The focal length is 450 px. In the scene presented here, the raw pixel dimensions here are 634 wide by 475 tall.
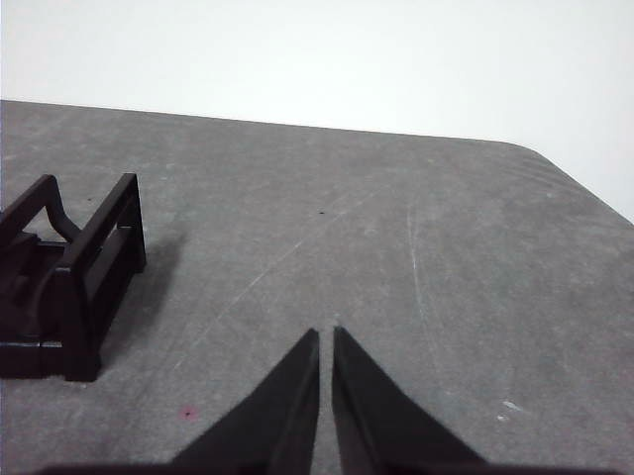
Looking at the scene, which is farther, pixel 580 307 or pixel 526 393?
pixel 580 307

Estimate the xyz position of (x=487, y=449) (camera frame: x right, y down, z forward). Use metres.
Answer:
(0.090, 0.118, 0.247)

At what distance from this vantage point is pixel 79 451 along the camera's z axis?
22.0cm

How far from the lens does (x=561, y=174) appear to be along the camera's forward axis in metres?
0.66

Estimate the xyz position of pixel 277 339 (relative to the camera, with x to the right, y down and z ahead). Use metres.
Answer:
(-0.032, 0.070, 0.300)

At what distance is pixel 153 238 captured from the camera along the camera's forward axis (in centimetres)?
38.7

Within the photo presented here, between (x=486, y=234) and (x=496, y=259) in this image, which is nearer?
(x=496, y=259)

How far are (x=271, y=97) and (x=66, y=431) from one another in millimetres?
563

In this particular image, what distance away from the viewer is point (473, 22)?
0.66m

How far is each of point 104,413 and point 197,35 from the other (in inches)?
21.93

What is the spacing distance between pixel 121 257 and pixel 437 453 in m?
0.28

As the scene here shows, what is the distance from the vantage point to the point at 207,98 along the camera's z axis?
0.69 m

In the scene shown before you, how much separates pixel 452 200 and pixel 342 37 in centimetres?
30.6

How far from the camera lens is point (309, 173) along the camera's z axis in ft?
1.81

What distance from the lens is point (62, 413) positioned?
23.6 cm

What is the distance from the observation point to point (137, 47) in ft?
2.11
